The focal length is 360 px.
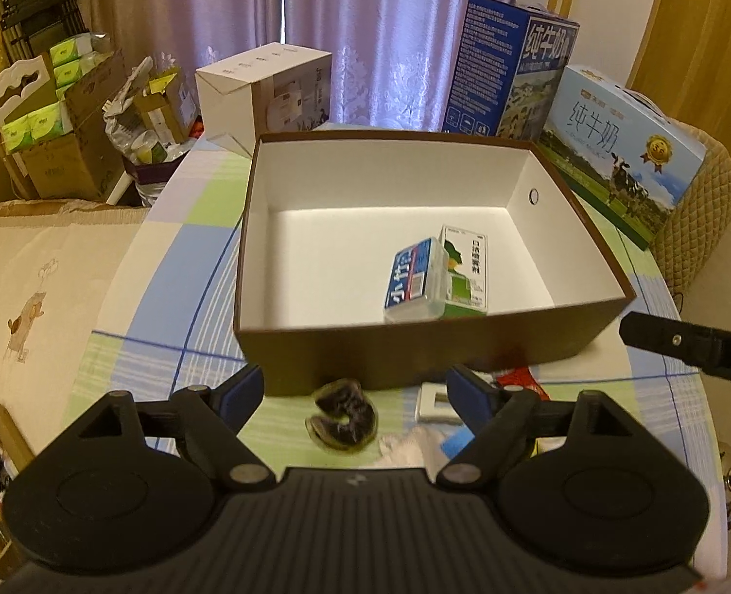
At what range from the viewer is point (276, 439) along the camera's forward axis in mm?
297

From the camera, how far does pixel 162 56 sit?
3.723ft

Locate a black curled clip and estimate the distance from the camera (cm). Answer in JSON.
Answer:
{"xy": [342, 418], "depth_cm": 29.1}

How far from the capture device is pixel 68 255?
0.717 metres

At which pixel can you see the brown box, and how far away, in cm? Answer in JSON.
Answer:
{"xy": [415, 358], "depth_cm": 28.3}

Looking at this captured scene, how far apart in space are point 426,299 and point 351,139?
200 mm

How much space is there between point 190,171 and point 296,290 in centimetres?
29.1

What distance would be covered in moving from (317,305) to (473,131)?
0.347 m

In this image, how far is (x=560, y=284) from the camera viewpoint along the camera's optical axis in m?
0.395

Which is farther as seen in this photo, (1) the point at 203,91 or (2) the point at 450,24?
(2) the point at 450,24

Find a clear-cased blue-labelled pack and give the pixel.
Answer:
(417, 283)

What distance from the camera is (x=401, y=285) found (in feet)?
1.176

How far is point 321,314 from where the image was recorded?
1.223ft

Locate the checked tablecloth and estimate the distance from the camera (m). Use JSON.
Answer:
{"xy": [181, 246], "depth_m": 0.408}

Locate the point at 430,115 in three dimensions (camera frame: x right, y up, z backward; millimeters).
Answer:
(284, 778, -1412)

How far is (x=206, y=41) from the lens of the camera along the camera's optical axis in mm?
1121

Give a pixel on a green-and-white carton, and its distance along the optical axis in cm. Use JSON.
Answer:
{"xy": [466, 275], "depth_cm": 38.2}

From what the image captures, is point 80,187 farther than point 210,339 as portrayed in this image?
Yes

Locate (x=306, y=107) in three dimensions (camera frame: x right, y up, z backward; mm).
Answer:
(-96, 312, -536)

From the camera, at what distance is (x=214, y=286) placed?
382mm

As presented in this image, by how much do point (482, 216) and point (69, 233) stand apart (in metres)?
1.040
